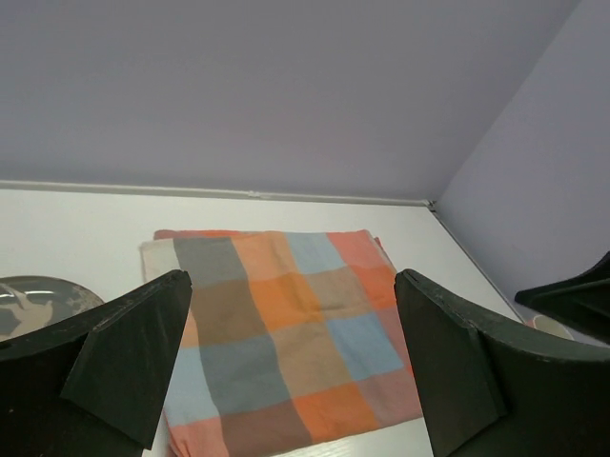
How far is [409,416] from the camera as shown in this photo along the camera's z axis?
1.737 ft

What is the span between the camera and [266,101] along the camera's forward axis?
665 mm

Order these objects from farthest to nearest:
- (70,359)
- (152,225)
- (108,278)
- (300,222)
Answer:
1. (300,222)
2. (152,225)
3. (108,278)
4. (70,359)

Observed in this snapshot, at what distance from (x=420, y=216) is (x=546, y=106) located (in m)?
0.364

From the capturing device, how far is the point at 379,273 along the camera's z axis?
730mm

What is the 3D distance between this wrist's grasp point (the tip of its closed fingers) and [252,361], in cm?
39.1

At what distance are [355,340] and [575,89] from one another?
26.61 inches

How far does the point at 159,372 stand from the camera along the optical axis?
0.119 m

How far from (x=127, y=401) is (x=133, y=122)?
60.9 centimetres

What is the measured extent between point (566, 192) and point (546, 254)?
0.136m

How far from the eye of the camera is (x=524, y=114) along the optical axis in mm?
839

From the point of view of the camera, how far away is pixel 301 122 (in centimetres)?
72.2

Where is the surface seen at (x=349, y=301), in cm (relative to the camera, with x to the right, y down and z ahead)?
(7.2, 11.6, 64.4)

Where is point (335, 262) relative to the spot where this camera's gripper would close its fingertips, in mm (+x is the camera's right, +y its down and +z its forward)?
(58, 38, 564)

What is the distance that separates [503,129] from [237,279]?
28.40 inches

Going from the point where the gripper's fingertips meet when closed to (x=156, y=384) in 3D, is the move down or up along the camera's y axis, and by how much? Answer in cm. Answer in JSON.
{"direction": "down", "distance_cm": 3.1}

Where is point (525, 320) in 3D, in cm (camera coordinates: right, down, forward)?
(47.3, 18.8, 80.2)

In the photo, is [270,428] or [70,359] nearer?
[70,359]

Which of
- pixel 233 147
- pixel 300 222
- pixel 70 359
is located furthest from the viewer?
pixel 300 222

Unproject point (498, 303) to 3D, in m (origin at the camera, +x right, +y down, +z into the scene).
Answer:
(0.418, 0.152, 0.810)

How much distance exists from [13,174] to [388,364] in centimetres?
67.9

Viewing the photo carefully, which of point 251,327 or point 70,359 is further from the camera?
point 251,327

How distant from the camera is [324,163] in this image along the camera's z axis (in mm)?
821

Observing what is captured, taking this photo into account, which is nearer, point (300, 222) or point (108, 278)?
point (108, 278)

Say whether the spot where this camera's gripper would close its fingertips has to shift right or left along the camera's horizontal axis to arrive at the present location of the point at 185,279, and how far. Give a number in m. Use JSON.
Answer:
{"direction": "left", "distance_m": 0.042}

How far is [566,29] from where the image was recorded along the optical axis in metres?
0.759

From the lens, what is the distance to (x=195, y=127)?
654 millimetres
